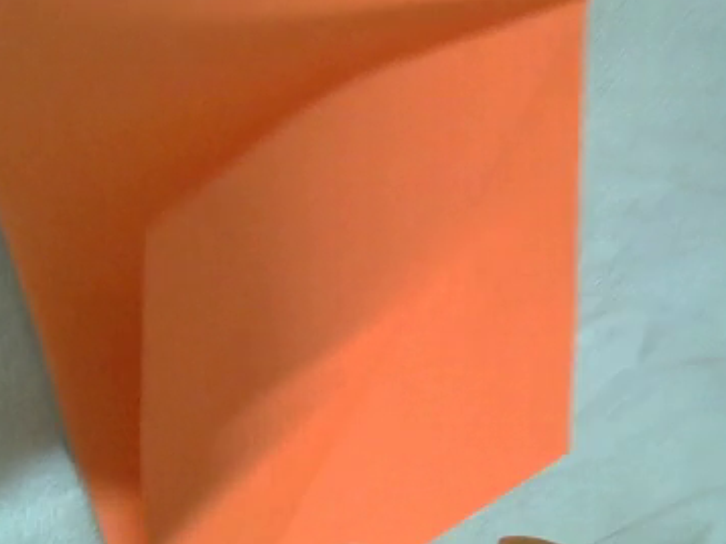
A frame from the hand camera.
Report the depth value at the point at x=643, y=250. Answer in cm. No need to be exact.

17 cm

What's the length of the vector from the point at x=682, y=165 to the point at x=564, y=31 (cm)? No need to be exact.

5 cm

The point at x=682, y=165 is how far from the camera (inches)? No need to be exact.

6 in

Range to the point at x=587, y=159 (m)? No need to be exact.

0.14 m

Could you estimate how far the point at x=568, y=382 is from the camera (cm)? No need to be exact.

17 cm

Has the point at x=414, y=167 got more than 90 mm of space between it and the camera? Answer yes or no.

yes

